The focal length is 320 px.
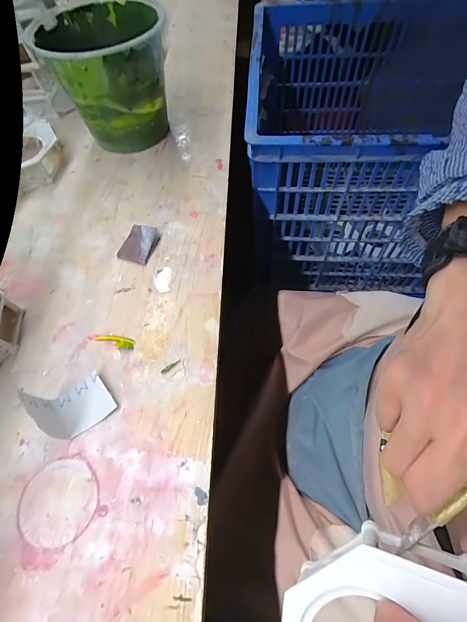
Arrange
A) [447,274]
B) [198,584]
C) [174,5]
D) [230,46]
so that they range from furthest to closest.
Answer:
1. [174,5]
2. [230,46]
3. [198,584]
4. [447,274]

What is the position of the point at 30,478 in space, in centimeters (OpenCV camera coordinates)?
(-17.2, 14.2, 27.2)

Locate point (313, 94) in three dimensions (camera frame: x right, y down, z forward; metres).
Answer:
(0.204, -0.553, 0.811)

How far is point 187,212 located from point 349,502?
1.259ft

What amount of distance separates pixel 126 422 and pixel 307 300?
12.52 inches

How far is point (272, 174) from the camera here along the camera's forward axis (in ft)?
1.66

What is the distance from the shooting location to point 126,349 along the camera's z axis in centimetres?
32.2

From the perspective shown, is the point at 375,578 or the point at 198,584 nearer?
the point at 375,578

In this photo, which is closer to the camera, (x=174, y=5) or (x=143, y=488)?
(x=143, y=488)

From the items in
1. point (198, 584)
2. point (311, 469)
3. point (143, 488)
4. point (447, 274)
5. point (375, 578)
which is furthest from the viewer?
point (311, 469)

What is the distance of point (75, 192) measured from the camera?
1.454 ft

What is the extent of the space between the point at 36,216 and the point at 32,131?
133 millimetres

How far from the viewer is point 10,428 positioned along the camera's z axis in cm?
29.1

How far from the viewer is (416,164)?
1.564 ft

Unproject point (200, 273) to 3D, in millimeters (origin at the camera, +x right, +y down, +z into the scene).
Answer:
(-37, -42, 363)

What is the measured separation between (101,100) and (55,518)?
0.45 metres

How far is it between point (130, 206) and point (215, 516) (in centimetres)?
39.5

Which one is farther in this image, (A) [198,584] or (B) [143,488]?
(B) [143,488]

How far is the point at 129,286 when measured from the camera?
0.36 meters

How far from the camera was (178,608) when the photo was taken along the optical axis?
0.23m

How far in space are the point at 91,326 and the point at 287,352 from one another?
0.921 feet

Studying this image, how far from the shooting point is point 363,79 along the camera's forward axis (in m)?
0.79

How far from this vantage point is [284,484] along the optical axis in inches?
15.65
